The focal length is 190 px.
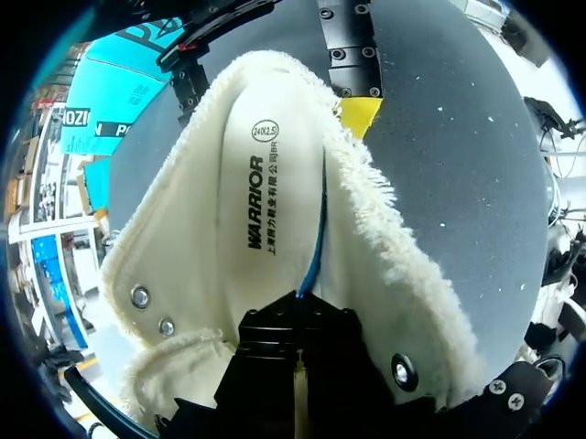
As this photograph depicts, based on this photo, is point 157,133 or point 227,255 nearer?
point 227,255

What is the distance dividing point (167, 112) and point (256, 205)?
0.686ft

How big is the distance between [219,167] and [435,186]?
119mm

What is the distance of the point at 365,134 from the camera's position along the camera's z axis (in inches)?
3.98

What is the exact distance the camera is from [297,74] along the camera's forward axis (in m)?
0.082

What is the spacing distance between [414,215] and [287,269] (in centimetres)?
7.7

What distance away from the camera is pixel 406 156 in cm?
9.4

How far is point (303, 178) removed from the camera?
0.291 feet

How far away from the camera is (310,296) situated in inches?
3.77

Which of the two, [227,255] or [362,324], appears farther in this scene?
[227,255]

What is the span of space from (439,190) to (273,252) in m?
0.101

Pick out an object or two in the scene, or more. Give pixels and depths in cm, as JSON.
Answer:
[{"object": "insole", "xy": [265, 201], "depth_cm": 9.3}]

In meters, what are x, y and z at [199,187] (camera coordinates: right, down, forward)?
(-0.048, -0.018, 0.084)

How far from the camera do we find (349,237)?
0.255 feet

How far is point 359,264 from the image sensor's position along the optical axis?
2.96 inches

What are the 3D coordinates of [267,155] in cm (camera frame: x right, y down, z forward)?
(-1.5, -3.4, 8.9)

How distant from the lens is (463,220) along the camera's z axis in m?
0.084
